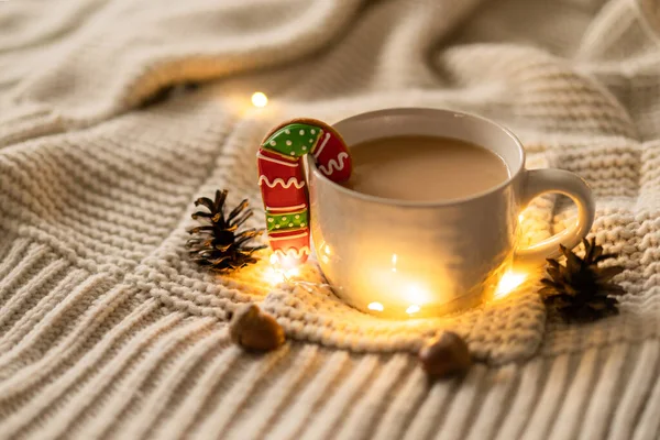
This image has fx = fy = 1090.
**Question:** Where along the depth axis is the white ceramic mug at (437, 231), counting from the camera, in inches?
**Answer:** About 16.9 inches.

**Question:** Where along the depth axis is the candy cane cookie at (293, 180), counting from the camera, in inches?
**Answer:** About 18.6 inches.

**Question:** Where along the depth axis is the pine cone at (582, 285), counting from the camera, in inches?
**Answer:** About 17.7 inches.

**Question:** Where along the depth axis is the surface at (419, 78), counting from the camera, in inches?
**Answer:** About 25.1 inches.

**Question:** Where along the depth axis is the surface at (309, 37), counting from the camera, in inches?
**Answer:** About 25.4 inches.

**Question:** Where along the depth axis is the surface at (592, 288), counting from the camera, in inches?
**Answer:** About 17.7 inches.

